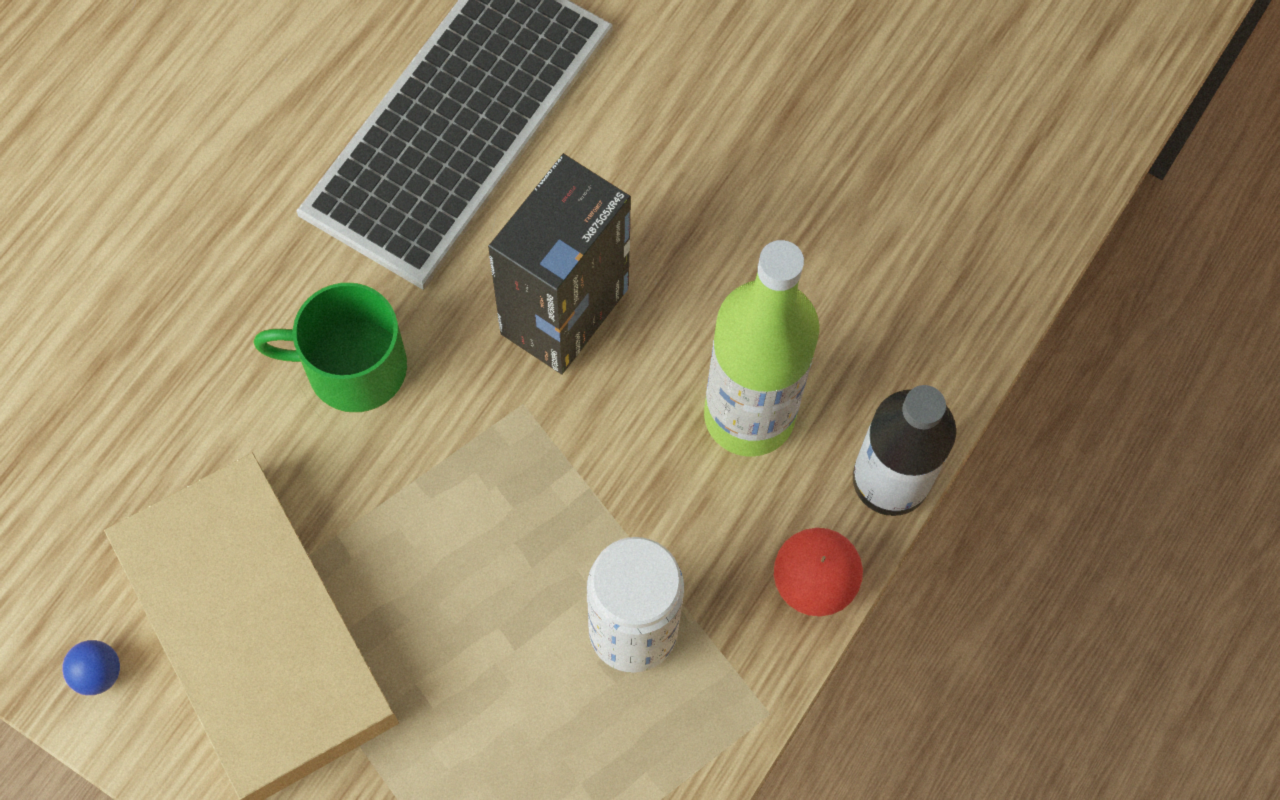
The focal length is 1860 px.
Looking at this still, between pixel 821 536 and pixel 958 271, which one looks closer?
pixel 821 536

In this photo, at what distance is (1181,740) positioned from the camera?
2.171 meters

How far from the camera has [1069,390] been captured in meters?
2.323

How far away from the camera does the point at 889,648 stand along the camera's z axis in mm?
2204

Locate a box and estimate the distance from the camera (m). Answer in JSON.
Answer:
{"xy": [250, 629], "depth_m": 1.428}

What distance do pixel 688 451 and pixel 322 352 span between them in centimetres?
31.7

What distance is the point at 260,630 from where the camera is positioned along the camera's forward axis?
142.8 cm

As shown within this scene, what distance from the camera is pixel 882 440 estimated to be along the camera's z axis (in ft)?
4.594

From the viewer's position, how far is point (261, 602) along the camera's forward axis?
1436mm

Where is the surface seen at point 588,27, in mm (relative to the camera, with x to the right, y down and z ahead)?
(-46, -331, 1651)

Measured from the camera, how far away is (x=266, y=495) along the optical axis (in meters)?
1.466

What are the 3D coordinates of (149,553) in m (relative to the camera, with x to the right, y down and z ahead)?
(-0.382, 0.120, 1.448)

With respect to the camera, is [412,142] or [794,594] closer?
[794,594]

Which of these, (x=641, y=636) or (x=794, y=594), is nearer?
(x=641, y=636)

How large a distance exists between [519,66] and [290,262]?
0.874 feet

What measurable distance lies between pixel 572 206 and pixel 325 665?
0.398 m

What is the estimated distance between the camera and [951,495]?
2.272 m

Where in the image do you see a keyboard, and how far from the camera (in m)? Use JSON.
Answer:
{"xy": [452, 130], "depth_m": 1.612}

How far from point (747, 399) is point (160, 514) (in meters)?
0.469
